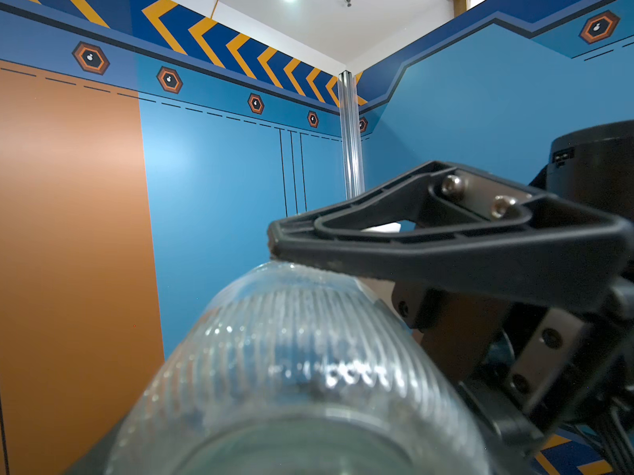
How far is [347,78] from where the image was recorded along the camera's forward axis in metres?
0.823

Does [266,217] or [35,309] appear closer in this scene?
[35,309]

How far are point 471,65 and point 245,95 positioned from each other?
0.520 metres

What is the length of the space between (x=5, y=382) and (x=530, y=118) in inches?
38.12

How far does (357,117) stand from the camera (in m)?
0.836

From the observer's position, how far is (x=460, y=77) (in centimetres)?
64.1

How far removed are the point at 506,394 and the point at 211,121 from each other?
0.601m

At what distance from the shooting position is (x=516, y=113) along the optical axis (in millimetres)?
578

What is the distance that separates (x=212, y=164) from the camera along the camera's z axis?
1.786ft

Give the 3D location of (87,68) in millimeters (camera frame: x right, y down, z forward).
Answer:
(-367, -253, 395)

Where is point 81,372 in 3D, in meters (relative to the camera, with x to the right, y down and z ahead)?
(-0.361, 0.194, 0.385)

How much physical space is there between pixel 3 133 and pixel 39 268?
0.587 feet

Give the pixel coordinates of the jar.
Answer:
[298,350]

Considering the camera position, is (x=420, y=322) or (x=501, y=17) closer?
(x=420, y=322)

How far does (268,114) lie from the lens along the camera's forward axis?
650 millimetres

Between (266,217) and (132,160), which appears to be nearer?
(132,160)

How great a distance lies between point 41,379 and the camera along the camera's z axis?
0.354 meters

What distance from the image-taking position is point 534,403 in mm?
93
